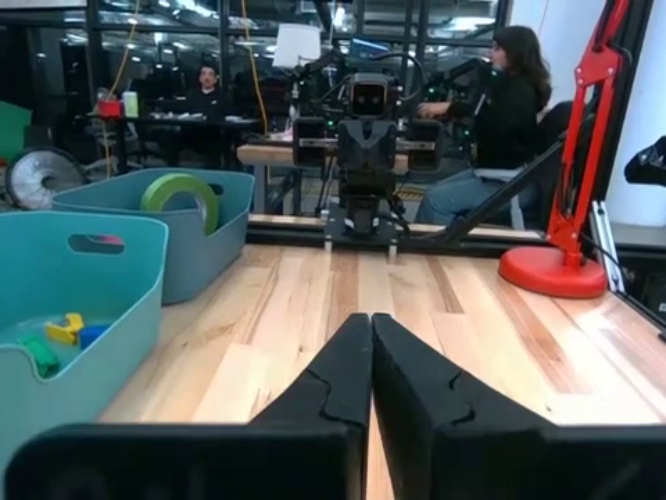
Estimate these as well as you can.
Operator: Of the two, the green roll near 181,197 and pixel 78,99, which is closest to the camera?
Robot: The green roll near 181,197.
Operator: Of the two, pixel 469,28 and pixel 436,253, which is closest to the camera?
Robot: Pixel 436,253.
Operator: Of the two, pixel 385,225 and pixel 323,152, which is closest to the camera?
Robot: Pixel 323,152.
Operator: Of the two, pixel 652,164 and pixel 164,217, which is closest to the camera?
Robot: Pixel 164,217.
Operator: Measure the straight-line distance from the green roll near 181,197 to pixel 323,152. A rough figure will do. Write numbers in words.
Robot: Twenty-five centimetres.
